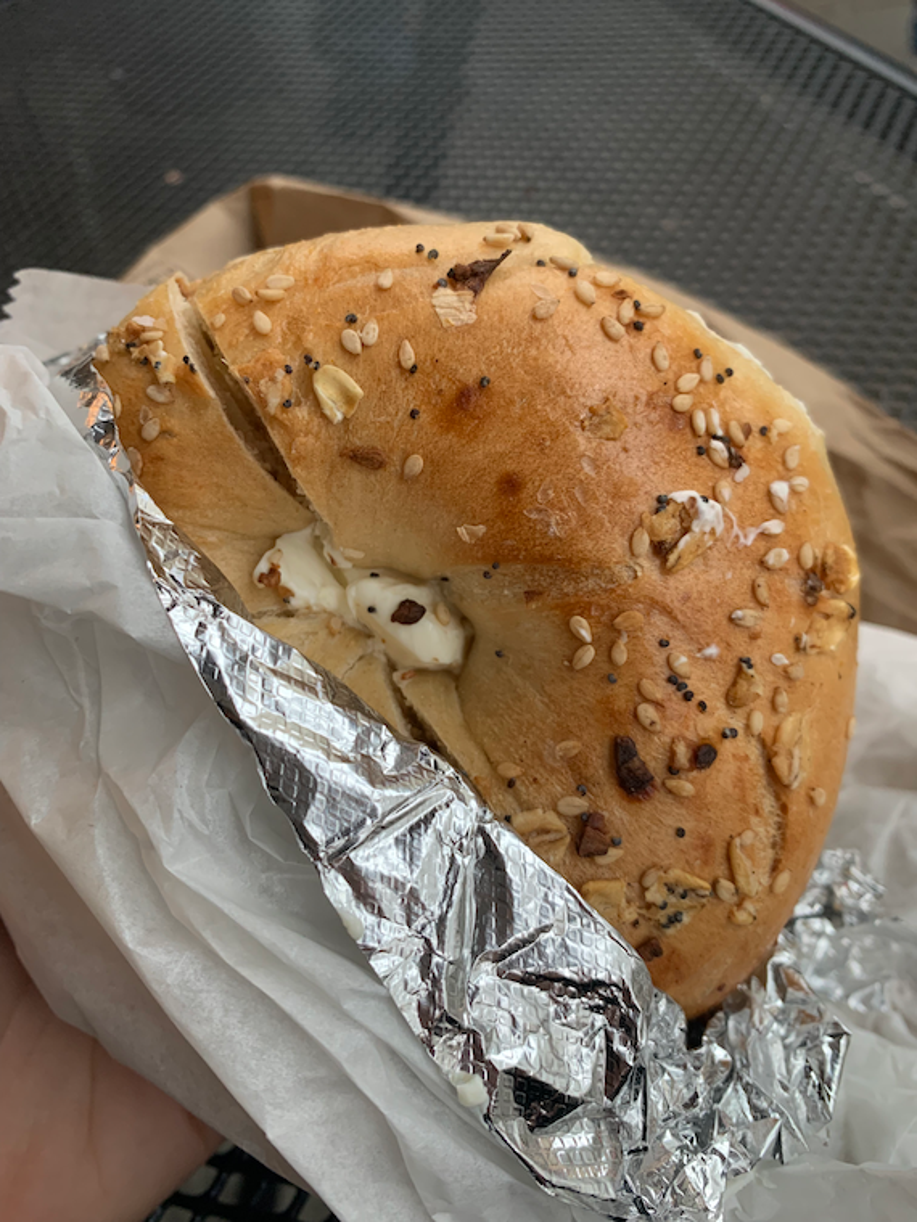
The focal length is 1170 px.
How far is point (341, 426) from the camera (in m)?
0.138
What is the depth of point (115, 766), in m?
0.135
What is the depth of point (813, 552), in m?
0.145
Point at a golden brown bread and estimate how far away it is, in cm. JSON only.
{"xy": [541, 552], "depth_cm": 13.7}
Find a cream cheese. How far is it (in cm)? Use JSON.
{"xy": [367, 600], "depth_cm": 14.6}
